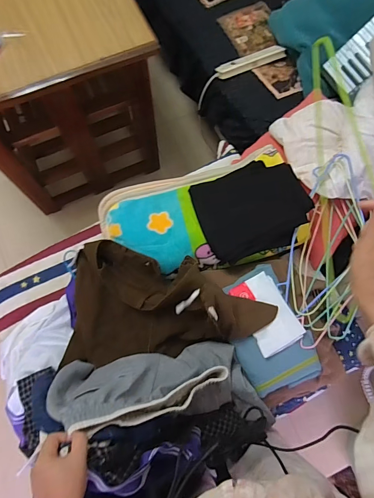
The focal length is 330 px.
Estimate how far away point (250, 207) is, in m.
0.83
